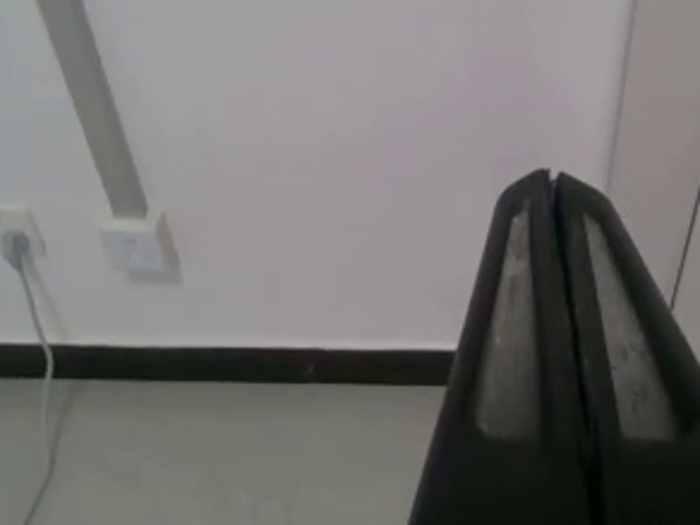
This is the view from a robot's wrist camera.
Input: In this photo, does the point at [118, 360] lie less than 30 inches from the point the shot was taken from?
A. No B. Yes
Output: A
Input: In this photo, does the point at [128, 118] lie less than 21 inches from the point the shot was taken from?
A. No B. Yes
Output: A
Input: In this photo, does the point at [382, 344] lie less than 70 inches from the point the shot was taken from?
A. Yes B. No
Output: A
